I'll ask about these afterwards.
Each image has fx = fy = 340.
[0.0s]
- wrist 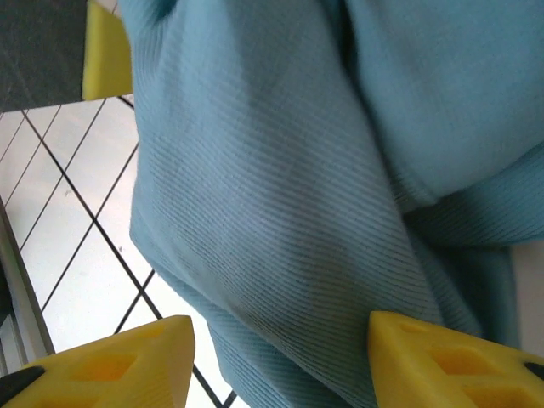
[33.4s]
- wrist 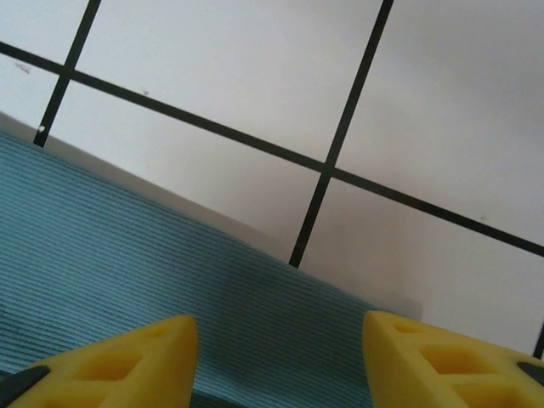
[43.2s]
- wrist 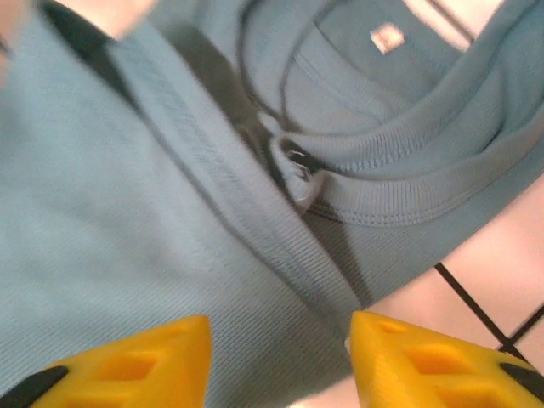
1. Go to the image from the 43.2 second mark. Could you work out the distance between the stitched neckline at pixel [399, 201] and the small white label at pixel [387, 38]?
~8.9cm.
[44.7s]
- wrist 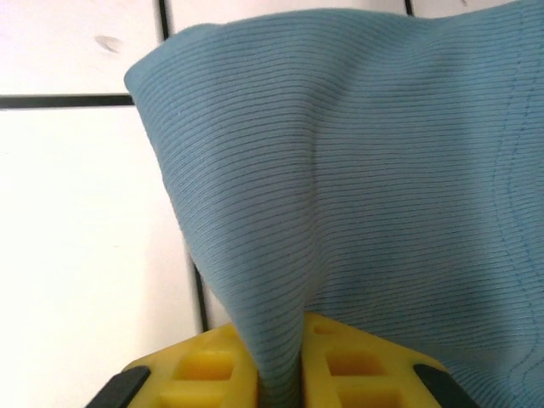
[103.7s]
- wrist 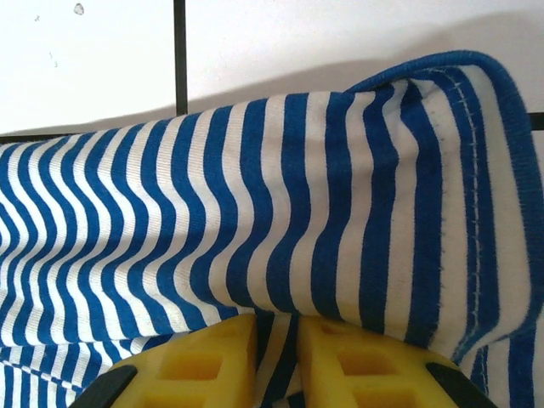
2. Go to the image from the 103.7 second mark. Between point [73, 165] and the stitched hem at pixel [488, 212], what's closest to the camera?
The stitched hem at pixel [488, 212].
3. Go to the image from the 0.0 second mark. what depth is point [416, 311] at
~8.9cm.
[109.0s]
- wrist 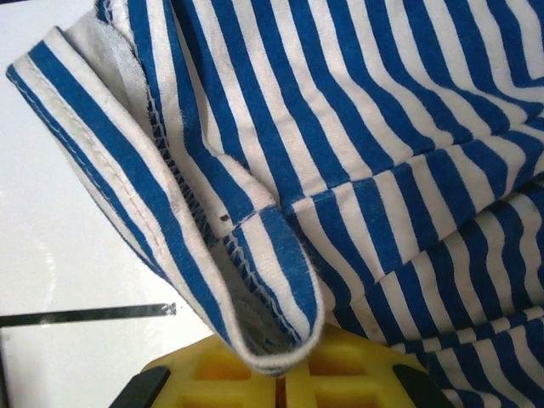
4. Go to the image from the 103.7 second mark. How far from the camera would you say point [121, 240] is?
~10.2cm.
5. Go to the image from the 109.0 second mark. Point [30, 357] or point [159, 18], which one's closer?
Point [159, 18].
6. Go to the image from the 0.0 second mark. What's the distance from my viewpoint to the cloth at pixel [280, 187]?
~8.3cm.
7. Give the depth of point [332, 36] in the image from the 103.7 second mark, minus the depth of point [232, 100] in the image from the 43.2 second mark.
-8.2cm.
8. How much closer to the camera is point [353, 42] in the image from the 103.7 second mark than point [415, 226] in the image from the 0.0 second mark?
4.2cm.
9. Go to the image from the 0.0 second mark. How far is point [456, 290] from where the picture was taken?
~11.0cm.
